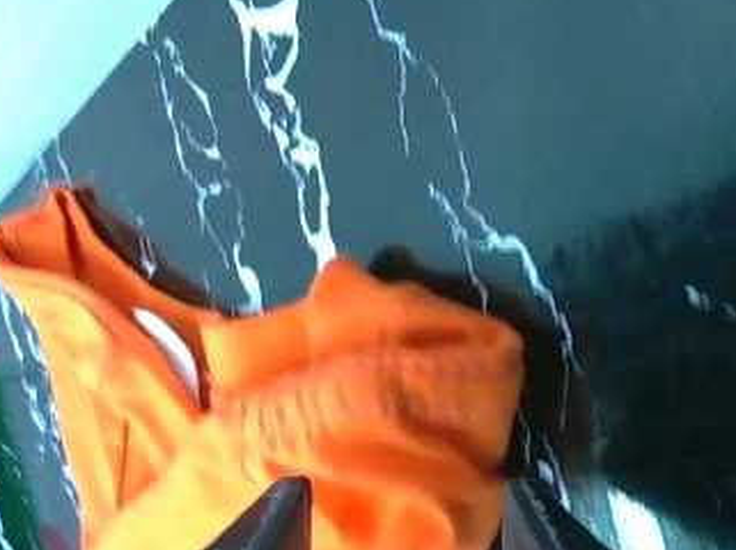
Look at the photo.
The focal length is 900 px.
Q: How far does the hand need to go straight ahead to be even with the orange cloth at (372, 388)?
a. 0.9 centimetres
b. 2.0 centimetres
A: b.
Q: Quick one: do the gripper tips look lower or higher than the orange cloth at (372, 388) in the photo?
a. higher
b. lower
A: b.
